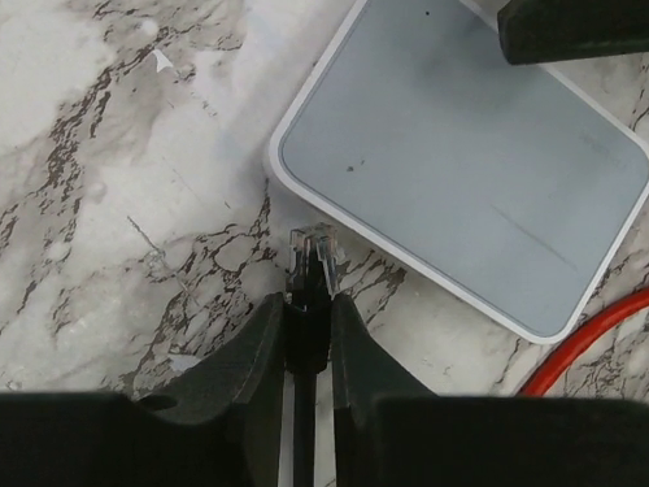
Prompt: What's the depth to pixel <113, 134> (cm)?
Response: 14.1 cm.

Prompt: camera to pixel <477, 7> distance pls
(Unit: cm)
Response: 13.6 cm.

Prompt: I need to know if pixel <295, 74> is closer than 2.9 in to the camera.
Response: No.

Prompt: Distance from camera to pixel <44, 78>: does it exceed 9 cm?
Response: Yes.

